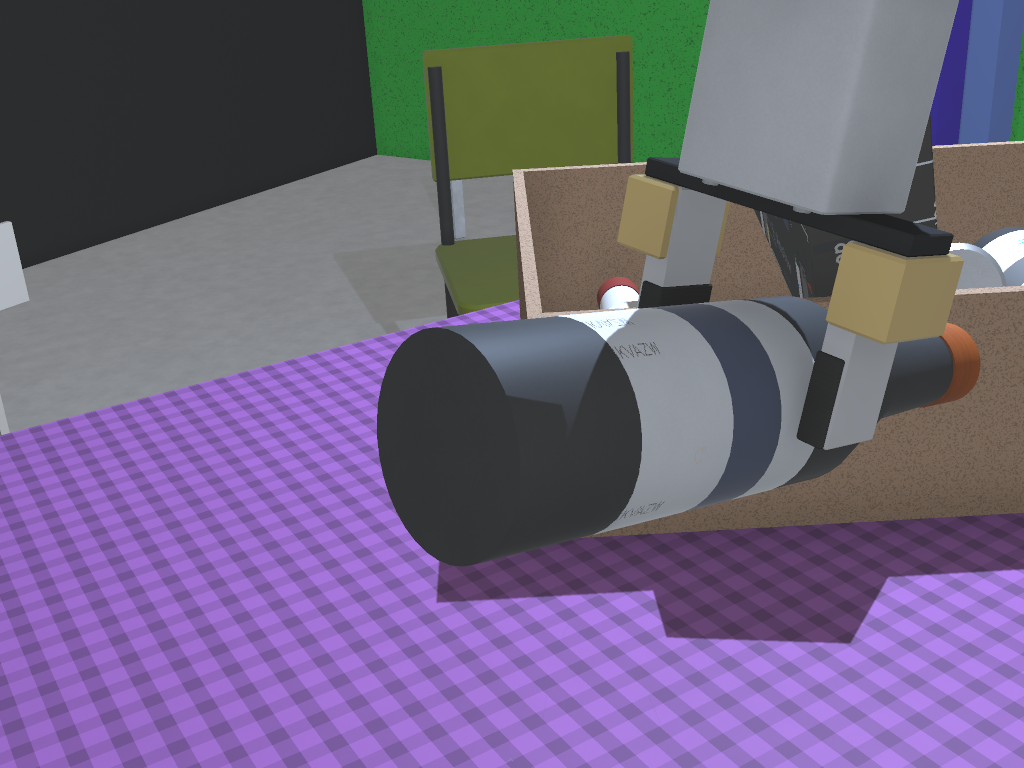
Does the spot at pixel <1020, 280> appear deeper in the image than the bottle located at <615, 418>?
yes
Is the spot at pixel <995, 682> more in the foreground than the spot at pixel <645, 41>?
yes
What's the distance to the spot at pixel <325, 520> from the camera position?
62.5 centimetres
Which object lies further away from the lens, the spot at pixel <751, 210> or the spot at pixel <980, 376>?
the spot at pixel <751, 210>
